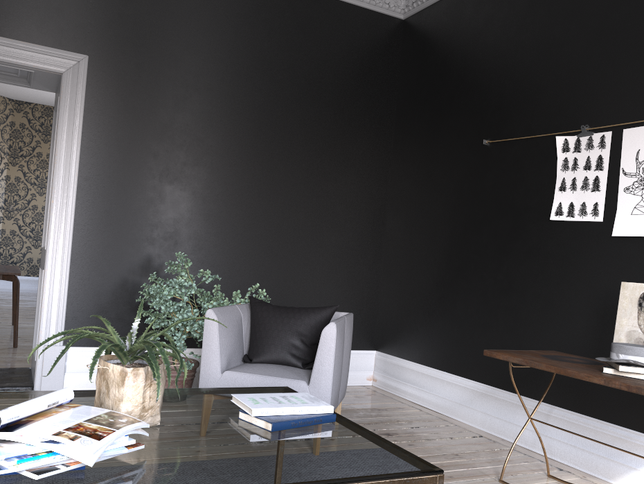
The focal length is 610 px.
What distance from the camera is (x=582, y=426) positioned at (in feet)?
12.3

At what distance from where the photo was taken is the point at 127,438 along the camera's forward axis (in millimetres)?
1574

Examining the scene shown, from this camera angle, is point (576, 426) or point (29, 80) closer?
point (576, 426)

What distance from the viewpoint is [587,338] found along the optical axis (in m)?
3.79

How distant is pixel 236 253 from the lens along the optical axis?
5.23 m

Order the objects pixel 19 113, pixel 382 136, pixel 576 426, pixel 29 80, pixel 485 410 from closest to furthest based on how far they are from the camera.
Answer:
1. pixel 576 426
2. pixel 485 410
3. pixel 29 80
4. pixel 382 136
5. pixel 19 113

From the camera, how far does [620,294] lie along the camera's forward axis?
10.8ft

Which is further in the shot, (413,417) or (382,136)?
(382,136)

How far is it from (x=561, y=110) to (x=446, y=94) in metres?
1.31

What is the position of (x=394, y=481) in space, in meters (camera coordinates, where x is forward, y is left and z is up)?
(1.65, -0.20, -0.65)

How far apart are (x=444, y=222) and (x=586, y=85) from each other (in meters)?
1.58

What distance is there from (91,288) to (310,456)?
3432mm

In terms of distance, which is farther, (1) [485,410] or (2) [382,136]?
(2) [382,136]

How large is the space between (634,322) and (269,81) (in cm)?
350

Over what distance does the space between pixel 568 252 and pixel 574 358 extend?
2.84ft

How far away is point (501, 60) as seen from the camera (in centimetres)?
471

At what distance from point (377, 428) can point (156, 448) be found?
2.81 metres

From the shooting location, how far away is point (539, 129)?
4.31 m

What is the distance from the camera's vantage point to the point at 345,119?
5.71 m

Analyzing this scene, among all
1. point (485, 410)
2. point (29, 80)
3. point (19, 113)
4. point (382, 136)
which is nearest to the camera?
point (485, 410)

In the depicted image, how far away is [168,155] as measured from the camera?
4957 mm

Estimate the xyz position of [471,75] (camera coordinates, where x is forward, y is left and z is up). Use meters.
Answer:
(5.01, -1.21, 1.34)

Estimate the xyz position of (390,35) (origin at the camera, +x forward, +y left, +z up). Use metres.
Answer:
(5.92, -0.66, 1.97)
